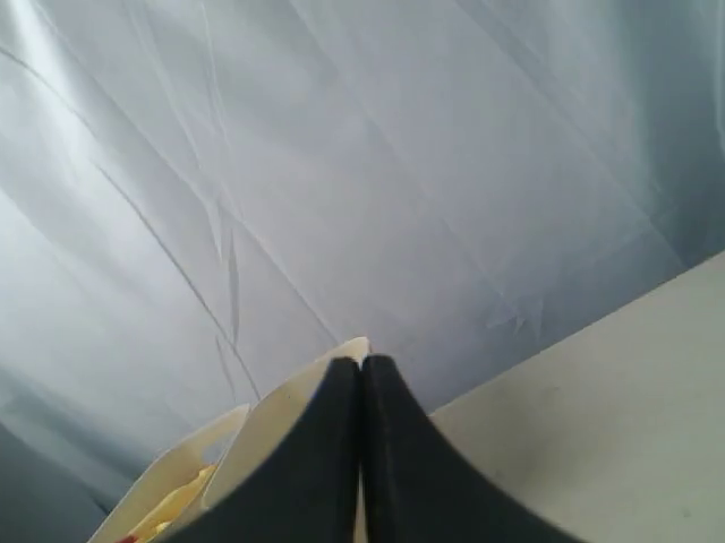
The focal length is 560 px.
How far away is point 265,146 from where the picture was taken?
0.797m

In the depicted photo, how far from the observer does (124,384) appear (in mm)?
972

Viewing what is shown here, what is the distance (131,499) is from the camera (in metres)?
0.704

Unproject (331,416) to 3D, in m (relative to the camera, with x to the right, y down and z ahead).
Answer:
(-0.005, 0.027, 0.090)

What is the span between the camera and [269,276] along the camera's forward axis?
86.3cm

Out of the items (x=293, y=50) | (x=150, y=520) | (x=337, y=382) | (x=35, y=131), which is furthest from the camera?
(x=35, y=131)

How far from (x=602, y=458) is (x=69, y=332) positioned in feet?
2.781

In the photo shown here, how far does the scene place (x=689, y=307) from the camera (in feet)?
1.931

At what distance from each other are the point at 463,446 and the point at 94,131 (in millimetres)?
669

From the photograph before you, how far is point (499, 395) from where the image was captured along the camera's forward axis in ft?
2.165

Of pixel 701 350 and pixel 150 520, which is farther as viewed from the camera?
pixel 150 520

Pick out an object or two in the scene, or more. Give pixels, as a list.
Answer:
- bin (289, 424)

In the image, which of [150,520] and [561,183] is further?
[561,183]

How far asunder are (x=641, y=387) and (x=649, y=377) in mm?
15

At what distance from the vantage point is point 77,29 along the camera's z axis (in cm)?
77.6

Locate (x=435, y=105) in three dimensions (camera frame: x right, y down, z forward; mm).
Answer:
(100, -192, 754)

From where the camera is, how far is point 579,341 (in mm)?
658

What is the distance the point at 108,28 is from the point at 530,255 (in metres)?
0.663
